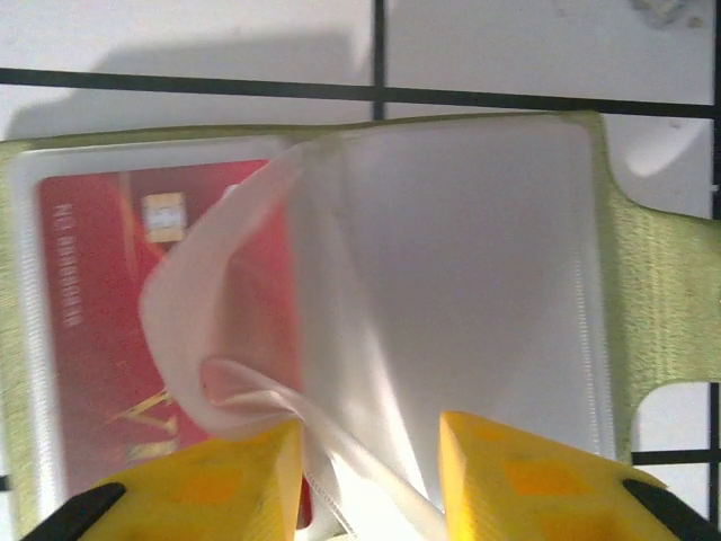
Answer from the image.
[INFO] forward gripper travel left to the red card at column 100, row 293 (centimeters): 2.3
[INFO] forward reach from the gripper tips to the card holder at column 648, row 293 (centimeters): 4.2
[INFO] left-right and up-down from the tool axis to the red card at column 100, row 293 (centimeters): left by 6.3, then up by 2.2
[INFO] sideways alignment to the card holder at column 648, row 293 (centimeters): right by 7.9
